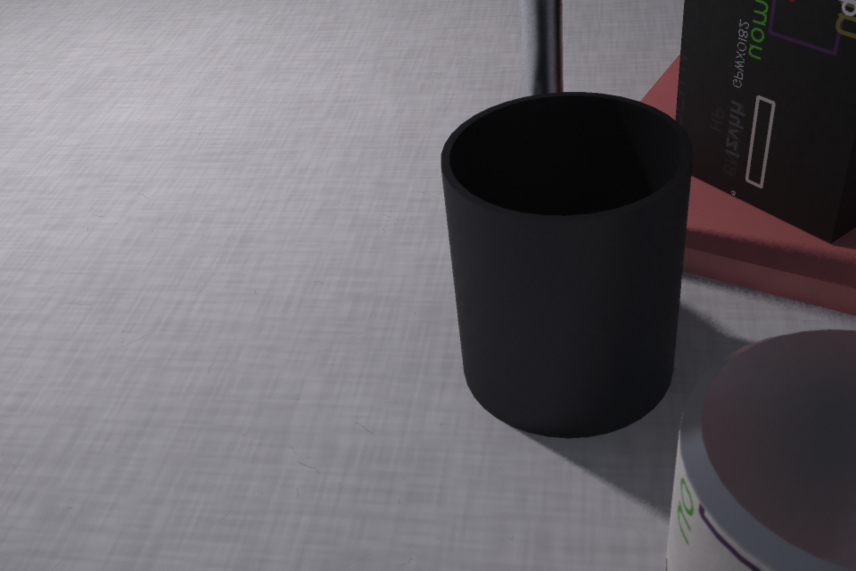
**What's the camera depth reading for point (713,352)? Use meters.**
~0.359 meters

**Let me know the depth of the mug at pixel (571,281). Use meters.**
~0.286 meters

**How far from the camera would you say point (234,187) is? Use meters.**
~0.498 meters

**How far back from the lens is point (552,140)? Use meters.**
~0.346 meters

